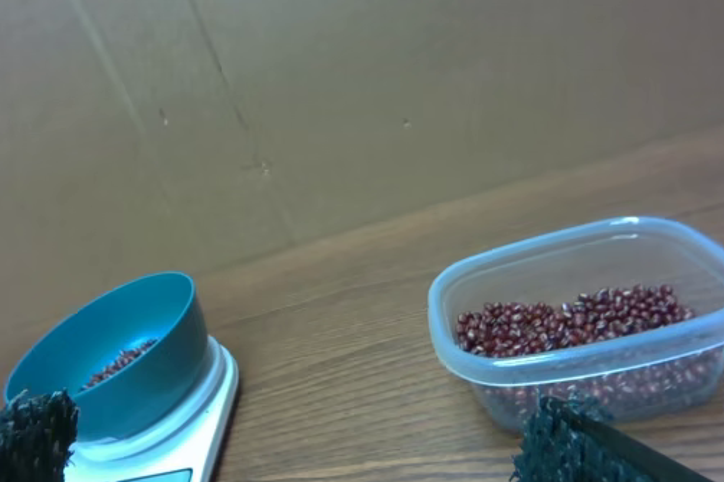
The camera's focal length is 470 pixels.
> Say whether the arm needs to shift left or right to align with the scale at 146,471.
left
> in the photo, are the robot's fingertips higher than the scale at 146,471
yes
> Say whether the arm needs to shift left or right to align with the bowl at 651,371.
right
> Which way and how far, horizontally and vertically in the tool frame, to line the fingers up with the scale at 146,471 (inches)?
4.7 inches to the left, then 8.7 inches down
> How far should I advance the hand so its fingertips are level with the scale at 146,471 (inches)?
6.8 inches
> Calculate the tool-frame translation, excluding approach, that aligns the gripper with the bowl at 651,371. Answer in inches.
7.0 inches to the right, then 3.3 inches down
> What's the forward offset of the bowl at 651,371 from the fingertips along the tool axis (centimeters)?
11.8 centimeters
